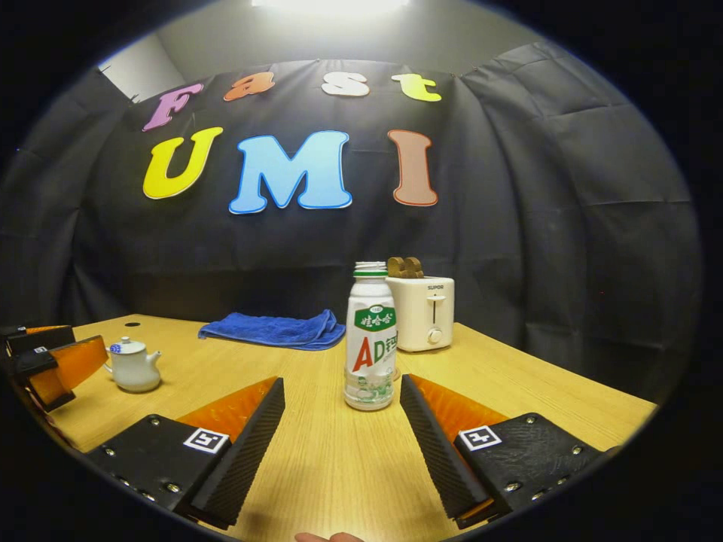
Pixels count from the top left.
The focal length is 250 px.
| greater camera distance (the white toaster at 422,312, the point at 323,105) | The point at 323,105 |
| the point at 255,233 vs the point at 166,360 nearer camera | The point at 166,360 |
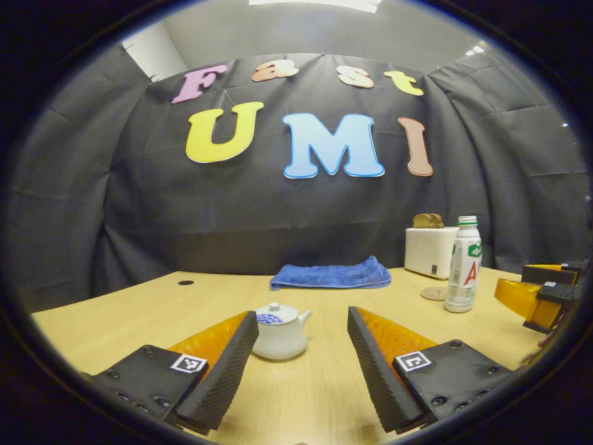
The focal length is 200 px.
| greater camera distance (the bottle at 464,266, the round coaster at 433,293) | The round coaster |
| the small white teapot at 280,332 vs the point at 311,251 nearer camera | The small white teapot at 280,332 |
